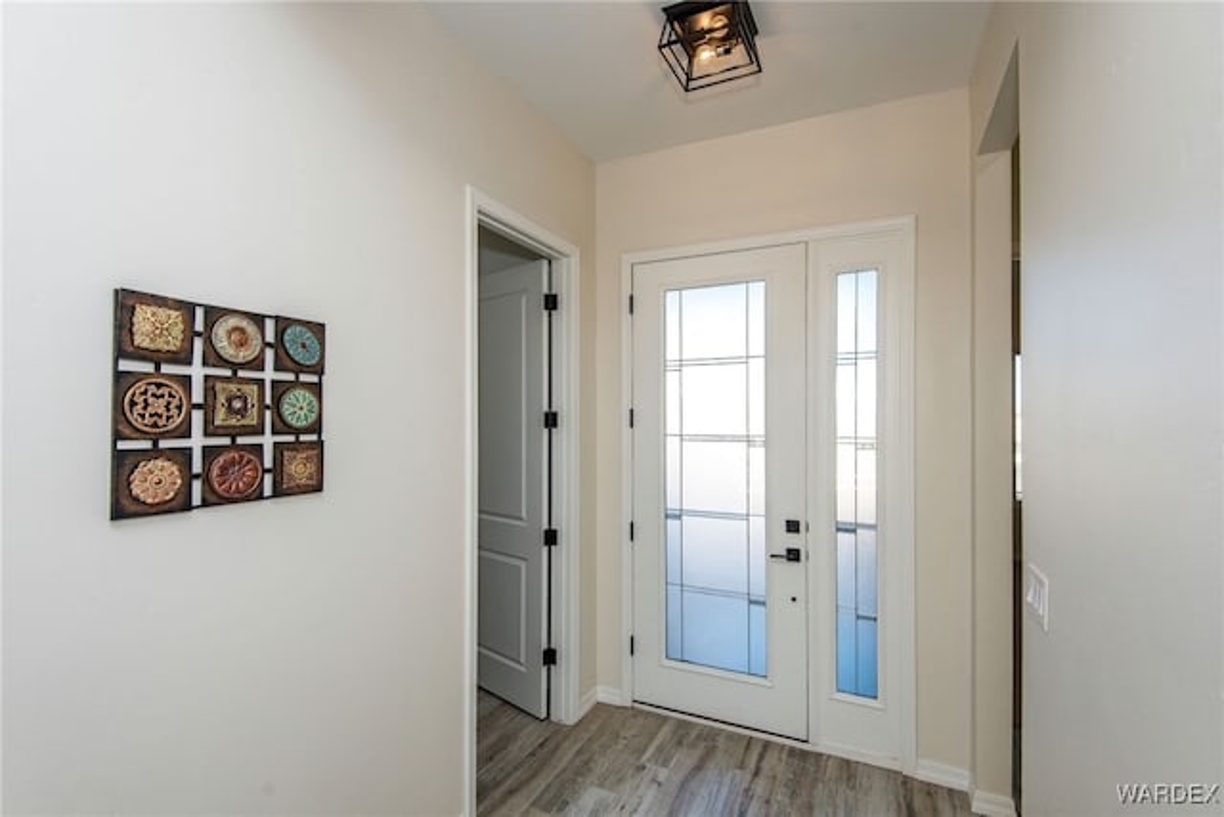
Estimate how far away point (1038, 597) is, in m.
1.347
